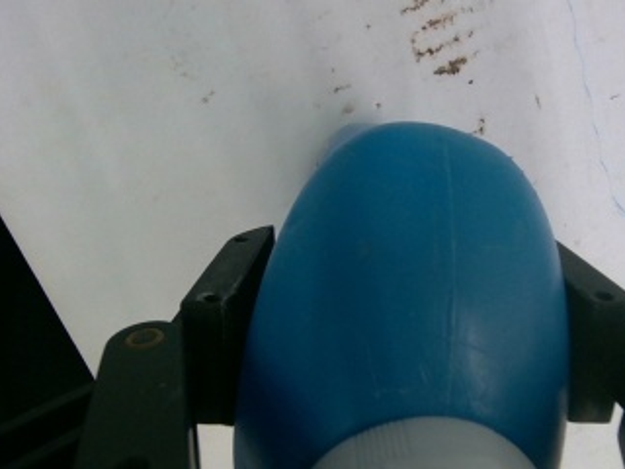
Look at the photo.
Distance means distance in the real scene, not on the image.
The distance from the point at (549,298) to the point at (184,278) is 19.5 cm.
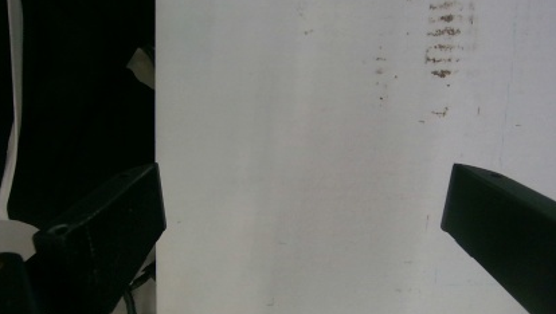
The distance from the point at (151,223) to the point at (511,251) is 9.6 cm.
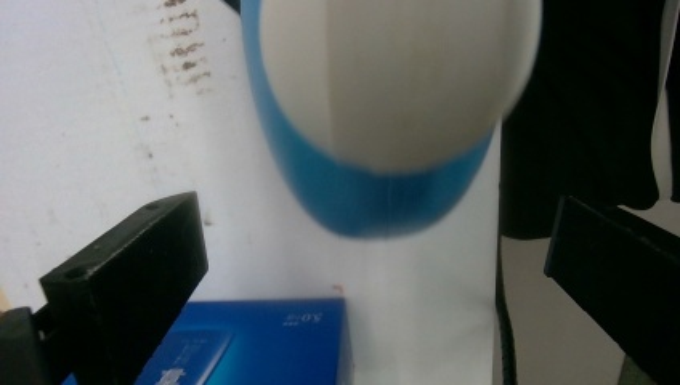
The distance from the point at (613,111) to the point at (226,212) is 38.9 cm.
